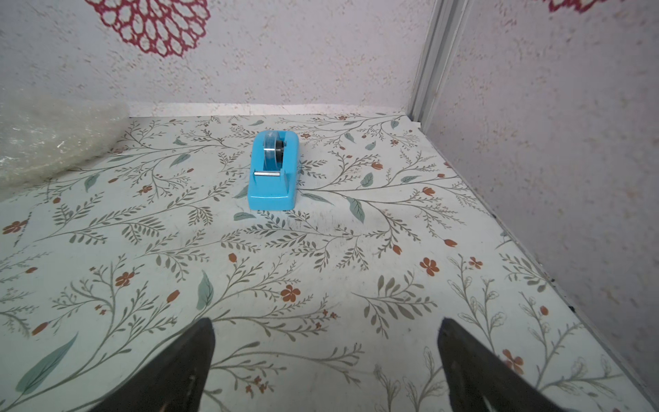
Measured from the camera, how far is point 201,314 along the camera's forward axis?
175 mm

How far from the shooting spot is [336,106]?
1.536 feet

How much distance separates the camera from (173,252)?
21.2 centimetres

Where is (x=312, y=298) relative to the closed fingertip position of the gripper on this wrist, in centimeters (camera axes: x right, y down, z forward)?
(-1.2, 2.2, 9.2)

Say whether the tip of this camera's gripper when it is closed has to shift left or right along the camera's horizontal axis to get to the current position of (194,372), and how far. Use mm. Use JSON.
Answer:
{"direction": "left", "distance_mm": 49}

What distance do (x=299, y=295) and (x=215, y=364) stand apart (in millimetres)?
70

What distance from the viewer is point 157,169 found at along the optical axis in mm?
296

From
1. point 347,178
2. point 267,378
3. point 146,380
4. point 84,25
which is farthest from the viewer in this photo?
point 84,25

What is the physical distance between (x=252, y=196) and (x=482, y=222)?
0.25 meters

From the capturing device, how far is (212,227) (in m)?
0.23

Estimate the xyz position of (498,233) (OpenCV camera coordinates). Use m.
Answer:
(0.181, 0.031, 0.243)

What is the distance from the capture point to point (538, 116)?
271 mm

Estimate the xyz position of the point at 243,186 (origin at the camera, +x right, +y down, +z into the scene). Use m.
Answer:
(-0.101, -0.018, 0.280)

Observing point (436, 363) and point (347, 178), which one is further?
point (347, 178)

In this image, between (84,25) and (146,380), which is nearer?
(146,380)

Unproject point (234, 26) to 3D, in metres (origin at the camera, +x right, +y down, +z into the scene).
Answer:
(-0.148, -0.263, 0.369)

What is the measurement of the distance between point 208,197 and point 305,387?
0.670 feet

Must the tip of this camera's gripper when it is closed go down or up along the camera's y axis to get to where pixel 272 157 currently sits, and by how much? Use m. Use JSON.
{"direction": "up", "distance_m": 0.097}

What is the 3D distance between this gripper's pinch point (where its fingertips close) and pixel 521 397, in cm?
6.1

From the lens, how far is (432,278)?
0.20 metres

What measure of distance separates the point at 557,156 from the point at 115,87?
0.65 metres

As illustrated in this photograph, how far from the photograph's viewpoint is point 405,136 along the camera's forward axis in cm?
38.3

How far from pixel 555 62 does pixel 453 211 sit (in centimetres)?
18.6

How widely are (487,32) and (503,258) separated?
30.4cm

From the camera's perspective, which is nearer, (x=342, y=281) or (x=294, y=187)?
(x=342, y=281)

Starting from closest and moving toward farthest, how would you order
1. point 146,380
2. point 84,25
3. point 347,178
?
point 146,380, point 347,178, point 84,25

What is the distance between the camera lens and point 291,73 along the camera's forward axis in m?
0.42
